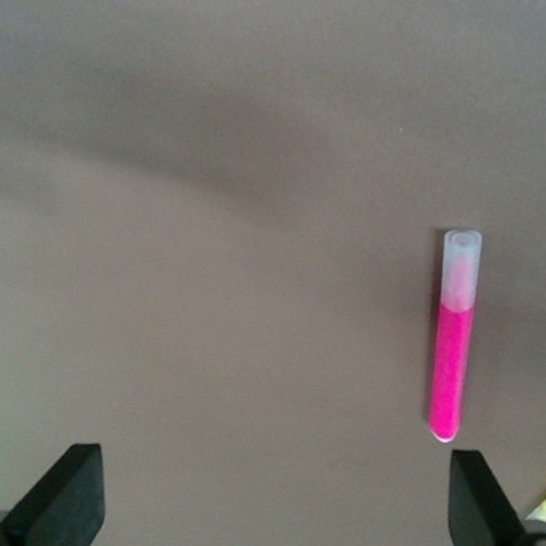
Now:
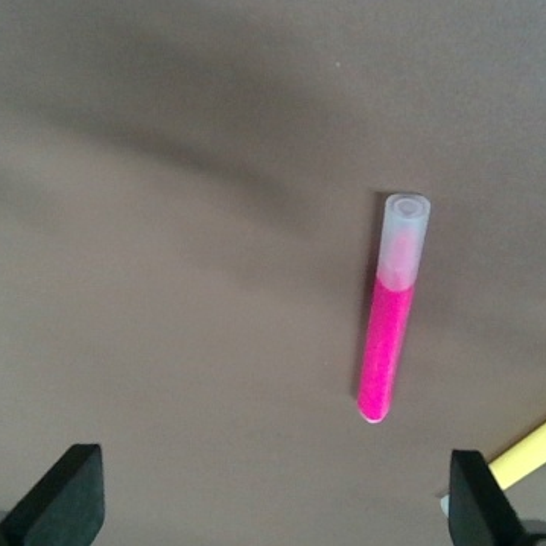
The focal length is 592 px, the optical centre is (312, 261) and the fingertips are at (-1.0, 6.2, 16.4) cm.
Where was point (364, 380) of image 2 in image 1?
[434, 402]
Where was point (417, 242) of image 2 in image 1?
[473, 268]
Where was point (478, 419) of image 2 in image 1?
[543, 437]
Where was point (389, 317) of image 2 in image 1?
[453, 338]
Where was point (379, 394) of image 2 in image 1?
[448, 414]
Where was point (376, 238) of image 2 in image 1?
[438, 268]
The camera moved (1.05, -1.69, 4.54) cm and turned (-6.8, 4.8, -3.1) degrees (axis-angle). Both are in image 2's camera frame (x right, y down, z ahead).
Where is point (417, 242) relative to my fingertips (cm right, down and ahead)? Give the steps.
Match in image 1: (473, 268)
Lens distortion: small
With the camera's turn undone = (473, 268) rotated by (6.8, -4.8, 3.1) degrees = (423, 205)
Shift in y = 205 - 242 = -37 px
Pixels from centre = 205 - 261 = -56 px
Depth = (focal length × move down - pixels from centre × move ahead) / shift = (592 × (-1.69) - (-56) × 4.54) / (-37) = (-1000.48 - (-254.24)) / (-37) = -746.24 / (-37) = 20.2 cm
Right of the camera = (x - centre x) × depth / focal length = (417 - 312) × 20.2 / 592 = 3.6 cm
Down from the camera = (y - centre y) × depth / focal length = (242 - 261) × 20.2 / 592 = -0.6 cm
Offset = (right, down, depth) - fingertips = (3.6, -0.6, 20.2) - (-1.0, 6.2, 16.4) = (4.6, -6.8, 3.8) cm
If I closed now, would that point be between the fingertips? no
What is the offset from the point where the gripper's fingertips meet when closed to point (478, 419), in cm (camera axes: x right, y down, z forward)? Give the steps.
Match in image 1: (543, 437)
Lens distortion: small
With the camera's turn undone = (543, 437) rotated by (6.8, -4.8, 3.1) degrees = (475, 369)
Shift in y = 369 - 419 = -50 px
Pixels from centre = 369 - 261 = 108 px
Depth = (focal length × move down - pixels from centre × move ahead) / shift = (592 × (-1.69) - 108 × 4.54) / (-50) = (-1000.48 - 490.32) / (-50) = -1490.8 / (-50) = 29.8 cm
Right of the camera = (x - centre x) × depth / focal length = (478 - 312) × 29.8 / 592 = 8.4 cm
Down from the camera = (y - centre y) × depth / focal length = (419 - 261) × 29.8 / 592 = 8.0 cm
Offset = (right, down, depth) - fingertips = (8.4, 8.0, 29.8) - (-1.0, 6.2, 16.4) = (9.4, 1.8, 13.4) cm
If I closed now, would that point be between the fingertips? no
